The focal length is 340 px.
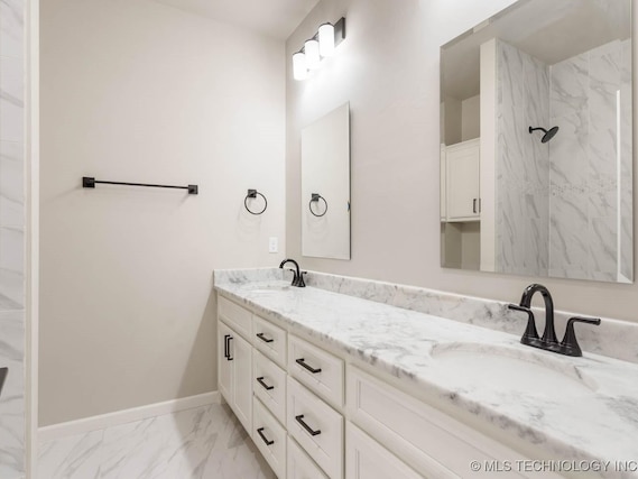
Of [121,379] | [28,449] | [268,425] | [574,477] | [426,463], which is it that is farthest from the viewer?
[121,379]

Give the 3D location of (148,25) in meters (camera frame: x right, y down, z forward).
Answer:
(-1.10, -1.39, 2.19)

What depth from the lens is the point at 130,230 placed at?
214 cm

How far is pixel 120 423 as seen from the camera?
82.6 inches

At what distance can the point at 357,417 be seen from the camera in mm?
979

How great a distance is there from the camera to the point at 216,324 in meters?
2.39

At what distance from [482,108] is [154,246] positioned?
1996 millimetres

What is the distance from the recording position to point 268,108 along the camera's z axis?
8.50ft

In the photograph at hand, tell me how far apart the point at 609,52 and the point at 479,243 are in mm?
654

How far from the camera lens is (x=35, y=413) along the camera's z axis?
1161 millimetres

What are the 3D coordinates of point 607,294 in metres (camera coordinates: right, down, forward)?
(0.79, 0.15, 0.94)

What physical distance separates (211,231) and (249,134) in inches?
30.5

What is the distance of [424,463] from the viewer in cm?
76

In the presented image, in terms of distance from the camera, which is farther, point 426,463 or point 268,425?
point 268,425

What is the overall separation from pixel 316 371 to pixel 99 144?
74.9 inches

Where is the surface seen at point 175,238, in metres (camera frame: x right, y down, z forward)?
(-0.96, -0.01, 2.26)

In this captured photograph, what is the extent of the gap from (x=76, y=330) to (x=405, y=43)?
7.82 feet

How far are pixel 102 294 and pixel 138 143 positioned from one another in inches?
38.2

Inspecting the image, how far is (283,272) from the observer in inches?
102

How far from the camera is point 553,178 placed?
1069mm

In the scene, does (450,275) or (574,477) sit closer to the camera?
(574,477)

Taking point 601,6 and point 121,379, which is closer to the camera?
point 601,6

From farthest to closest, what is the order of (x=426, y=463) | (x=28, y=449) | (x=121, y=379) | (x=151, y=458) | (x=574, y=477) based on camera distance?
(x=121, y=379) → (x=151, y=458) → (x=28, y=449) → (x=426, y=463) → (x=574, y=477)
